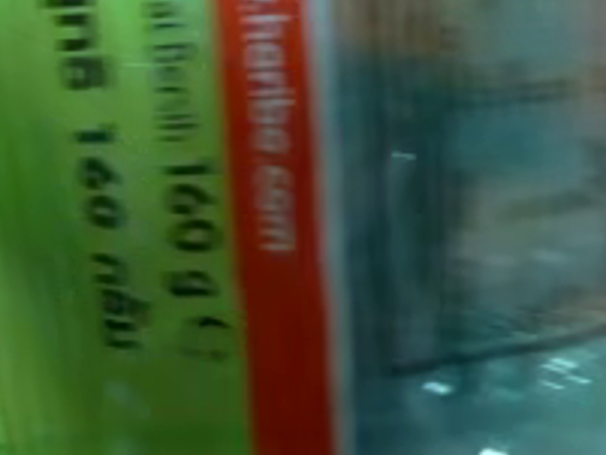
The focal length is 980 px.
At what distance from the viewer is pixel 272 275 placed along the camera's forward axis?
89 millimetres

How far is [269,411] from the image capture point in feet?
0.303

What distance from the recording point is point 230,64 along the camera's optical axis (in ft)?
0.277

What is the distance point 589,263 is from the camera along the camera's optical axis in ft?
0.329

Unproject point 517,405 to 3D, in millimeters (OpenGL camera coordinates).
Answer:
(22, -18, -101)

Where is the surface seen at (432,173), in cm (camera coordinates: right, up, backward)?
(1.2, 0.5, -9.2)

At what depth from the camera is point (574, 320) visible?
10.1 cm

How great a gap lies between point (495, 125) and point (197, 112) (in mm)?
29

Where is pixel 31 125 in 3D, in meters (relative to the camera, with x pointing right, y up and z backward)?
(-0.024, 0.009, -0.085)

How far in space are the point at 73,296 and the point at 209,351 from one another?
13mm

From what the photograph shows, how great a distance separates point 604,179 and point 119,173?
48mm

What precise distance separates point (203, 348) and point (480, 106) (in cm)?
3.4

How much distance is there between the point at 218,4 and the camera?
8.3 cm

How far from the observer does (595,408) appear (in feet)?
0.349

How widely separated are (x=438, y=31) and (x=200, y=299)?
1.28 inches

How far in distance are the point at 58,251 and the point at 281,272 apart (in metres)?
0.020

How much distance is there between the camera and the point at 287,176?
0.286 feet

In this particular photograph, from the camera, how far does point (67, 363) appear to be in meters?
0.091
